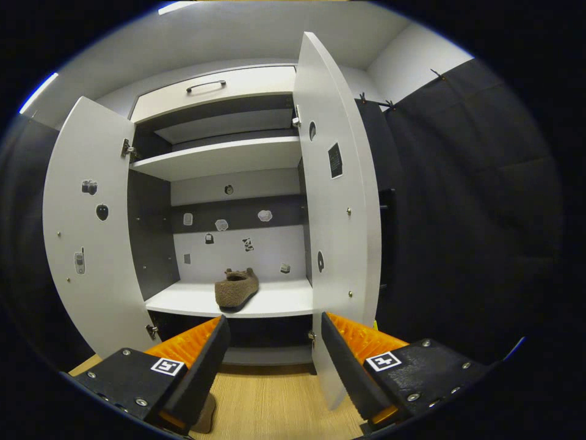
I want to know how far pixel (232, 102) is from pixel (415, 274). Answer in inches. It's about 48 inches.
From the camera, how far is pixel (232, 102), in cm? Close to 45 centimeters.
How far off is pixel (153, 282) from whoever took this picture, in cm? Its depth is about 49 centimeters.
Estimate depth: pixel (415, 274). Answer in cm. 91 centimeters from the camera.
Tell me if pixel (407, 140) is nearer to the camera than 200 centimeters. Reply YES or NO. YES.
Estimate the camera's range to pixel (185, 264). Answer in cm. 68 centimeters or so.
